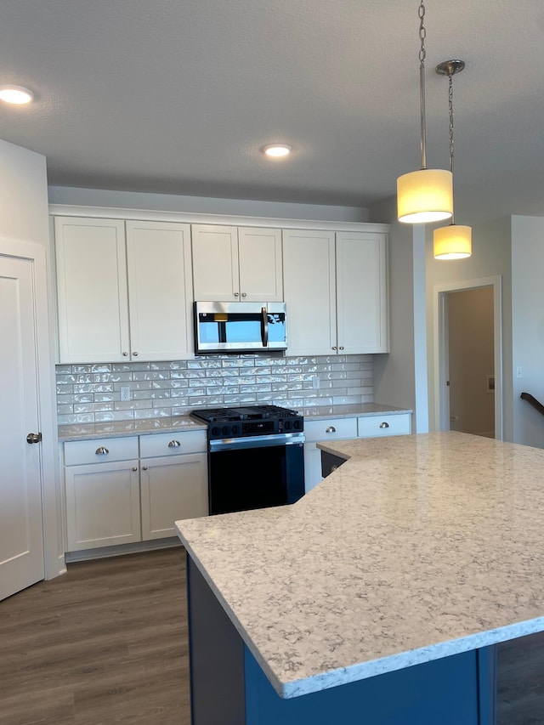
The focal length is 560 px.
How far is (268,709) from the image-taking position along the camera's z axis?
1.22 m

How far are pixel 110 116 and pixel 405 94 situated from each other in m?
1.48

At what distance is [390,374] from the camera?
476cm

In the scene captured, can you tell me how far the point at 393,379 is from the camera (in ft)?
15.5

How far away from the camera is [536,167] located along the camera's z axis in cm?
388

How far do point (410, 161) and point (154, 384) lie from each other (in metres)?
2.45

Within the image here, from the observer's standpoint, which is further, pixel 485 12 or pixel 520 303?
pixel 520 303

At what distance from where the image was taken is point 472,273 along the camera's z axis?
19.5ft

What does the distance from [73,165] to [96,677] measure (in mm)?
2929

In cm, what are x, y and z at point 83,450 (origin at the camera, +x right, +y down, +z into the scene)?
(-123, 58, 365)

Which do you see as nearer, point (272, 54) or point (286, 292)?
point (272, 54)

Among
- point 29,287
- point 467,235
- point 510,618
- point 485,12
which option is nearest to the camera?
point 510,618

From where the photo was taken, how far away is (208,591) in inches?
61.2

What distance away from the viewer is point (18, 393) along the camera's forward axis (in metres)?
3.29

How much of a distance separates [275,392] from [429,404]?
2740 mm

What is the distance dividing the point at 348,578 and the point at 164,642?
70.9 inches

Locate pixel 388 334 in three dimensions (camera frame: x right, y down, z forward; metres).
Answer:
(0.99, -0.24, 4.71)

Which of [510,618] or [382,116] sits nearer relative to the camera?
[510,618]

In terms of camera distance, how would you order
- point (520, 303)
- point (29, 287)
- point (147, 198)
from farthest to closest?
point (520, 303), point (147, 198), point (29, 287)

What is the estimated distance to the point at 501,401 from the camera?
5609 mm

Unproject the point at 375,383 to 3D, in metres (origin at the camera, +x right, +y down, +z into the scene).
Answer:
(0.93, 0.19, 5.01)

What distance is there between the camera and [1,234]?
316cm

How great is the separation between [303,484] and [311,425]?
443mm
